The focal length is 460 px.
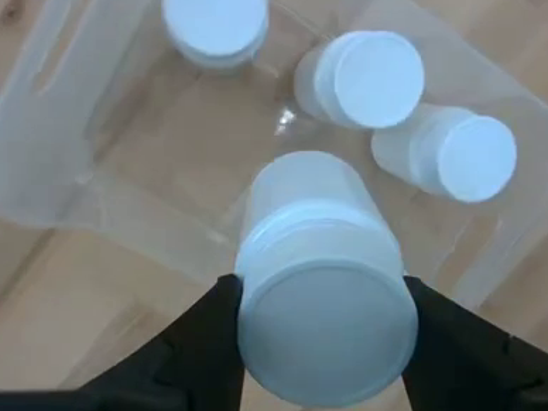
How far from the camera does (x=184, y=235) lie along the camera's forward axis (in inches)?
10.25

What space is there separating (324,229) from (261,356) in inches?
1.15

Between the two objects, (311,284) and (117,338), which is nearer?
(311,284)

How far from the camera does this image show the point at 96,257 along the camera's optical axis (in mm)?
257

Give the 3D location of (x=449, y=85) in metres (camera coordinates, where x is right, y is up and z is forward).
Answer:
(0.100, 0.068, 0.260)

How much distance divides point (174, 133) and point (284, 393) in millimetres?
179

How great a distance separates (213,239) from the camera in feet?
0.86

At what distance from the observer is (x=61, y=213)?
249mm

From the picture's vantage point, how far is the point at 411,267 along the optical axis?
0.929ft

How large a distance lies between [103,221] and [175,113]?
71 mm

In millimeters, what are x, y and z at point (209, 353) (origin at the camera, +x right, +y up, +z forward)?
(-10, -23, 70)

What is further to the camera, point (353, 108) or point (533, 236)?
point (533, 236)

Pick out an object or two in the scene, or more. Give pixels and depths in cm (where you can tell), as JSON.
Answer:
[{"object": "clear basket", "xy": [34, 171]}, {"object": "pill bottle", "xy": [319, 291], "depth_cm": 8.8}]

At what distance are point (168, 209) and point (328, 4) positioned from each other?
13.9 centimetres

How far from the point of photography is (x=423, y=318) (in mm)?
86

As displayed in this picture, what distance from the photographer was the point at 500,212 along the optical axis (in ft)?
0.93

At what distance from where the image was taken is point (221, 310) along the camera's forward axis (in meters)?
0.09
